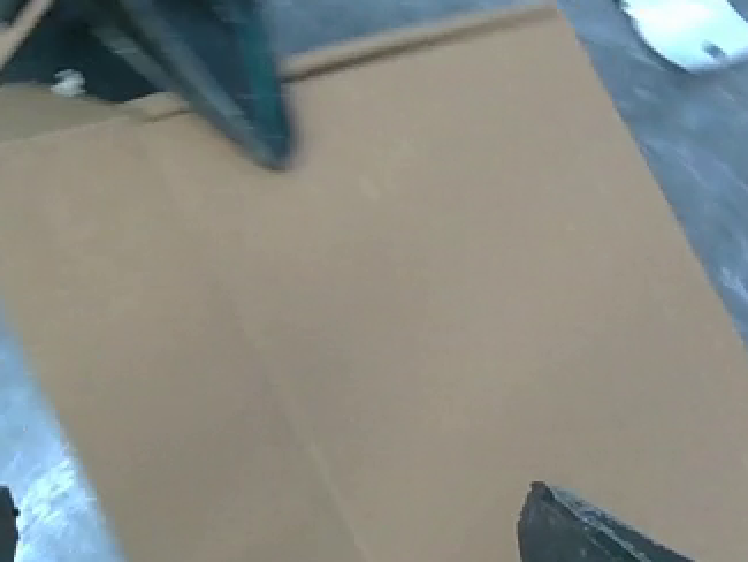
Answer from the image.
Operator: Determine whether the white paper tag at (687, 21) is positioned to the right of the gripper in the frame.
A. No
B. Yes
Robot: B
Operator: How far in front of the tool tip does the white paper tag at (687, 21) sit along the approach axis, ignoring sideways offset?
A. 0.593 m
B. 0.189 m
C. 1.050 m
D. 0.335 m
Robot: D
